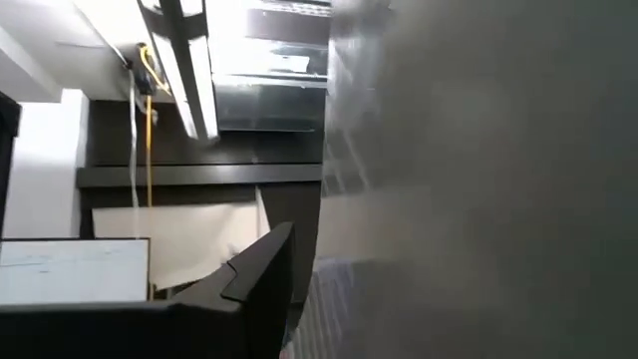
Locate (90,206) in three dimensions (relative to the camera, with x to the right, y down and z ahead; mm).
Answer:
(-2028, 232, 2744)

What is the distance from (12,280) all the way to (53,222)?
0.539 meters

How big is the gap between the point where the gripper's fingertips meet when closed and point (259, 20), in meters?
1.766

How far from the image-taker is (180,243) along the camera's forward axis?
2911 mm

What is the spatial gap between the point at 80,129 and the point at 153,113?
1.911 ft

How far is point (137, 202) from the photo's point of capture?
2.807m

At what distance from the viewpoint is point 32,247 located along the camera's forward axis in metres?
2.103

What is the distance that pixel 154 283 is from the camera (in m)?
2.764

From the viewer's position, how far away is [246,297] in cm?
6.0

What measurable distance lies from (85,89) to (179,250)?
1.603 m

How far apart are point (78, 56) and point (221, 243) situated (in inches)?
73.36

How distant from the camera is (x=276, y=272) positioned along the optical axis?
0.079 meters

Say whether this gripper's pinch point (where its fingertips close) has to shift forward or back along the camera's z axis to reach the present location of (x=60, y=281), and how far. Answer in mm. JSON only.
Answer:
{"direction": "forward", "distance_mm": 2019}

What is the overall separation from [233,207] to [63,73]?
5.691ft

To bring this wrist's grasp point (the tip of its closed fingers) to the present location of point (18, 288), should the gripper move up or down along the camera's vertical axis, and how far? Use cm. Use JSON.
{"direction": "down", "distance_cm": 67.9}

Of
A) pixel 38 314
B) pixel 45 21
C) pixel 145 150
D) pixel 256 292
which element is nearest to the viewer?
pixel 38 314

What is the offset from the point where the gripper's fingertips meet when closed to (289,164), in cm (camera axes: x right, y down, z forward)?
(-38.1, -18.3, 322.5)

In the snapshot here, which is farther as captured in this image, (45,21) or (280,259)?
(45,21)

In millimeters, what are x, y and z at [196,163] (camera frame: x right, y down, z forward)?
(-1214, -160, 3031)

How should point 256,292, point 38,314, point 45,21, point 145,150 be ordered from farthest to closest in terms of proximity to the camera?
point 145,150 → point 45,21 → point 256,292 → point 38,314

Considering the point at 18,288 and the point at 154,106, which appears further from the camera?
the point at 154,106

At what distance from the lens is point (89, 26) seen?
2.067 meters

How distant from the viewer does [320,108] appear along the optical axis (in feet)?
10.416

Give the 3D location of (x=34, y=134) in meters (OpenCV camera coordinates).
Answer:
(-2.353, -0.370, 2.569)

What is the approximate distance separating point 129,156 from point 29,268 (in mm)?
1133

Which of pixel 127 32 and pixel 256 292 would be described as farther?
pixel 127 32

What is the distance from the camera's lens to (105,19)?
79.13 inches
